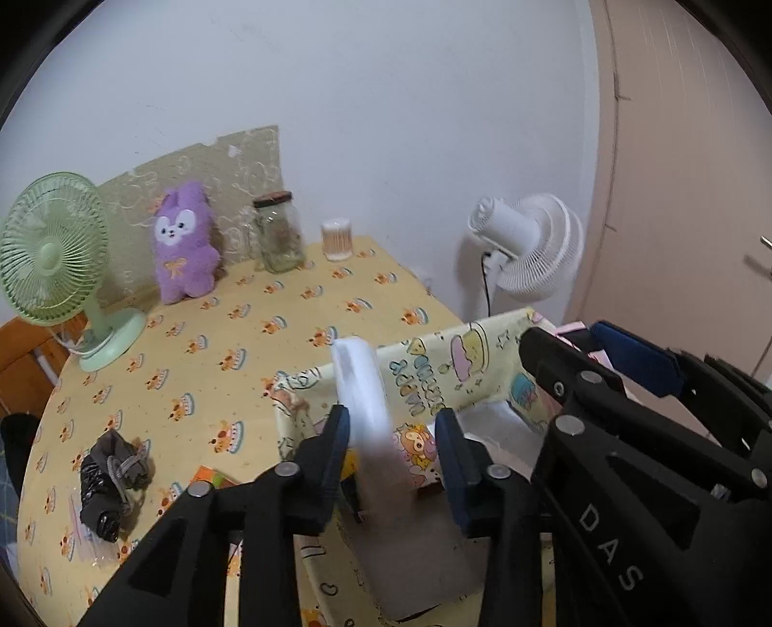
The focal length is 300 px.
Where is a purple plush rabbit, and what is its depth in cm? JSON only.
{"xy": [183, 240], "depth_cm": 41.4}
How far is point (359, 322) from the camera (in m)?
0.379
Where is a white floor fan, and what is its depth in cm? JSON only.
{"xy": [525, 251], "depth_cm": 62.9}
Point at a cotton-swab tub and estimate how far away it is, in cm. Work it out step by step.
Pixel: (337, 238)
Edge pixels: (322, 241), (352, 238)
Apparent size = √((352 − 322)² + (241 − 238)²) = 30 px
Actual size ≈ 5.6 cm
Distance = focal length × actual size / apparent size = 300 × 5.6 / 30 = 56.0 cm
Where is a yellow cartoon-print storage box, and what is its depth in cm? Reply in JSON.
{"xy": [434, 380], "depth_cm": 20.5}
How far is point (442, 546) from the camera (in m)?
0.160
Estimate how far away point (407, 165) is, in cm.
60.5
